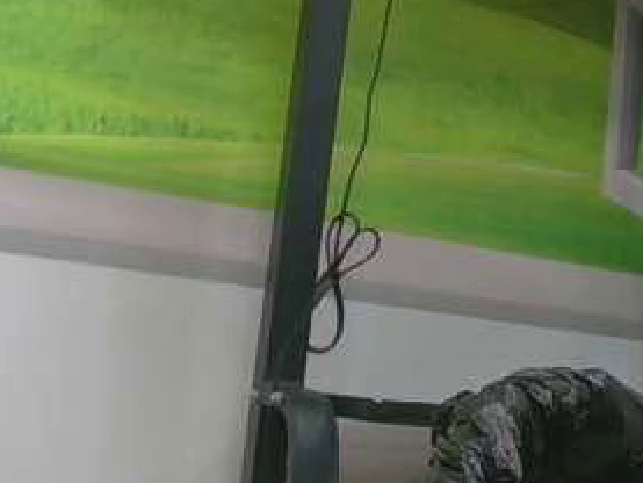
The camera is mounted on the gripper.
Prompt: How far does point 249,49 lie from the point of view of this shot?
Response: 103.4 cm.

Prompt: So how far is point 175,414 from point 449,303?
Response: 33.9 cm.

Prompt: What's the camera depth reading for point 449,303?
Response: 107.3 cm.

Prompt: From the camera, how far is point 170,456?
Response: 95.9 cm.

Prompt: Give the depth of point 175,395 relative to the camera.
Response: 96.9 cm.

